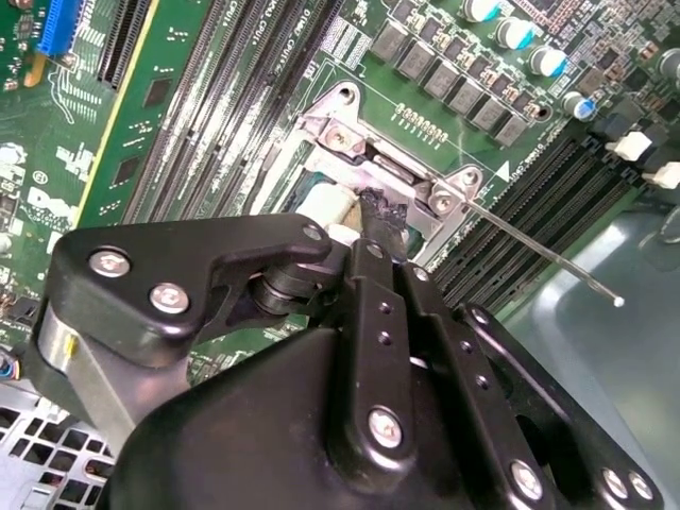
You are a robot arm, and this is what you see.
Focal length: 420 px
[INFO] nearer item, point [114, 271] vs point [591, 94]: Point [114, 271].
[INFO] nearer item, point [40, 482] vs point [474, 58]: Point [474, 58].
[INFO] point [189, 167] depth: 15 cm.
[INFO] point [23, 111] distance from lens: 15 cm.
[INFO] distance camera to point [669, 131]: 15 cm.
